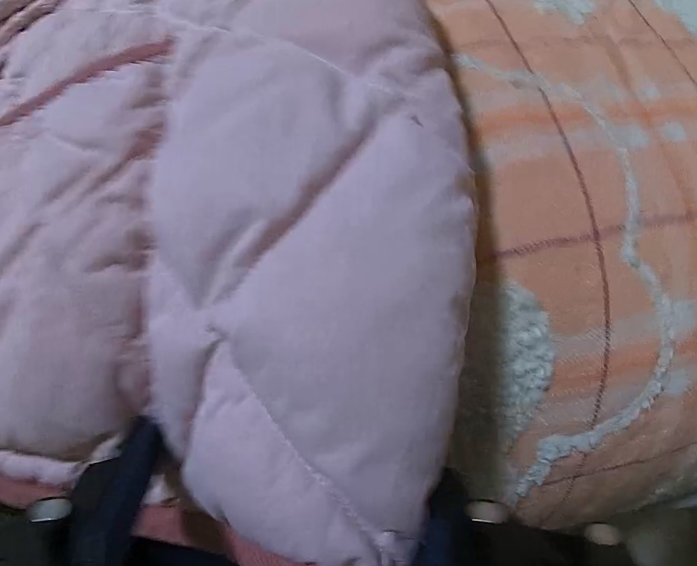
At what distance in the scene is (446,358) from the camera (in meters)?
0.089

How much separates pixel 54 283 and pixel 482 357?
0.131 m

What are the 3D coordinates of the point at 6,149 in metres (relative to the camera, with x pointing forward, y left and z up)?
(0.149, 0.159, 0.070)

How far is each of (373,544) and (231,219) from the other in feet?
0.271

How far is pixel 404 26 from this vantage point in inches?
4.73

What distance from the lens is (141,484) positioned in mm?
83

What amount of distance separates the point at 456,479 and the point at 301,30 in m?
0.136

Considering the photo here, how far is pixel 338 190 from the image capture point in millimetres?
99

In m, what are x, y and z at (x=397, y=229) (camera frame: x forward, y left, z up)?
(0.094, -0.011, 0.012)

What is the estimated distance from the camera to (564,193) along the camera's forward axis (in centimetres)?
11.6

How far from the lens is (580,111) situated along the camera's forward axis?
0.125 meters

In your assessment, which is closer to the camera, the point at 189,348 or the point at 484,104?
the point at 189,348

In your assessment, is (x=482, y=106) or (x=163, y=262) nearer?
(x=163, y=262)

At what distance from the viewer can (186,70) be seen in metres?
0.129

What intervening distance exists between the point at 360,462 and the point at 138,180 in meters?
0.105

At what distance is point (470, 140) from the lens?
12.9cm

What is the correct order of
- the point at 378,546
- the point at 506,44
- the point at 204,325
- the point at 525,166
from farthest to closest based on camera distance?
the point at 506,44
the point at 525,166
the point at 204,325
the point at 378,546

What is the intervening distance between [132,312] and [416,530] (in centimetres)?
9.7

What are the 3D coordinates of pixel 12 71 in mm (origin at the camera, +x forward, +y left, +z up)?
(193, 213, 152)

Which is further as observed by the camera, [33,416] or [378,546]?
[33,416]

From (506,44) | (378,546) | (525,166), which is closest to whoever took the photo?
(378,546)

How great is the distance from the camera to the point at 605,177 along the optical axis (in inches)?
4.52

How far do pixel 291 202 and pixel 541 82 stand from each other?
107 millimetres
